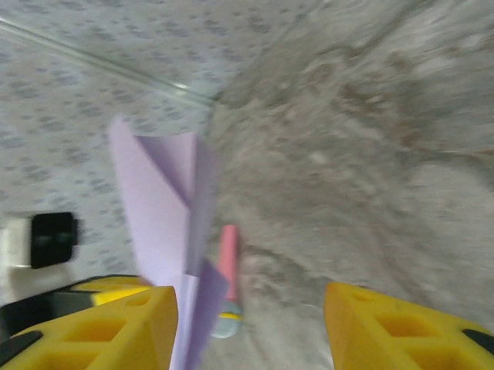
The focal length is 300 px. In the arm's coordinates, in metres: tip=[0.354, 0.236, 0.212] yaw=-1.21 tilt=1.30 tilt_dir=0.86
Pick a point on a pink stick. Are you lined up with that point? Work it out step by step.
Pink stick: pixel (227, 266)
Spot straight below the gripper: right of the picture
Offset right in the picture ≈ -0.360 m
Offset up in the picture ≈ 0.134 m
Picture right, in the arm's axes = (cos(yaw), sin(yaw)) = (cos(-1.21), sin(-1.21)) = (0.353, -0.936)
Picture up, in the arm's axes = (-sin(yaw), cos(yaw)) = (0.936, 0.353)
Move = offset right · picture right + offset up · picture up = -0.360 · (0.353, -0.936) + 0.134 · (0.936, 0.353) = (-0.002, 0.384) m
Target = tip + move = (0.354, 0.236) + (-0.002, 0.384) = (0.352, 0.620) m
Distance to move = √((-0.002)² + 0.384²) = 0.384 m
Lined up (within 0.02 m)? 0.384 ≥ 0.02, so no
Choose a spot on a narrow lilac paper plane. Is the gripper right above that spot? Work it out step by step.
Narrow lilac paper plane: pixel (167, 173)
Spot straight below the gripper: right of the picture
Offset right in the picture ≈ -0.097 m
Offset up in the picture ≈ 0.103 m
Picture right, in the arm's axes = (cos(yaw), sin(yaw)) = (cos(-1.21), sin(-1.21)) = (0.353, -0.936)
Picture up, in the arm's axes = (-sin(yaw), cos(yaw)) = (0.936, 0.353)
Move = offset right · picture right + offset up · picture up = -0.097 · (0.353, -0.936) + 0.103 · (0.936, 0.353) = (0.062, 0.127) m
Target = tip + move = (0.354, 0.236) + (0.062, 0.127) = (0.416, 0.363) m
Distance to move = √(0.062² + 0.127²) = 0.141 m
Lined up (within 0.02 m)? 0.141 ≥ 0.02, so no
